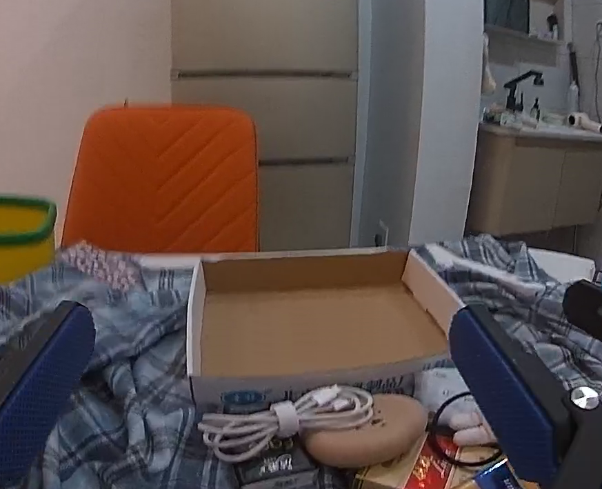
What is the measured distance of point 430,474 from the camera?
8.86 inches

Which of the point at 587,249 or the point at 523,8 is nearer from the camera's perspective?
the point at 523,8

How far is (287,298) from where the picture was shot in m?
0.451

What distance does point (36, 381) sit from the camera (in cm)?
7.7

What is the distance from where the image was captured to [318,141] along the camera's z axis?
1169 millimetres

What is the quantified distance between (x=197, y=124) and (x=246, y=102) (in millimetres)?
428

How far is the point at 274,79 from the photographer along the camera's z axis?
107.4 centimetres

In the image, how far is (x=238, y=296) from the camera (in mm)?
449

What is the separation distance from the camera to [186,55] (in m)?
0.997

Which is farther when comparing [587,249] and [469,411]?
[587,249]

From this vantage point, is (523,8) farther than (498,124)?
Yes

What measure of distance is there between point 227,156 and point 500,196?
1.171m

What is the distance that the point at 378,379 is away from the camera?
1.008 feet

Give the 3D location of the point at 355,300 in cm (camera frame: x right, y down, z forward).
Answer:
(5.9, 6.1, 45.8)

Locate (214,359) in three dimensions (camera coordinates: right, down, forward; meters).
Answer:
(-0.073, 0.102, 0.356)

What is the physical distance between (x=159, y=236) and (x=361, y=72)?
4.129 feet

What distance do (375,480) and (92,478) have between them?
6.58 inches

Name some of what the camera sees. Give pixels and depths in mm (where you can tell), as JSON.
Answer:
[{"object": "orange chair", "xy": [165, 177], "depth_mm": 707}, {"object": "black hair tie", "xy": [467, 433]}, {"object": "round tan pouch", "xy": [367, 436], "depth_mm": 241}, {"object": "tall beige fridge", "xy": [266, 34], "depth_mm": 1020}, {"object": "coiled white cable", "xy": [292, 418]}, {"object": "open cardboard box", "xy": [313, 314], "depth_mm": 429}]
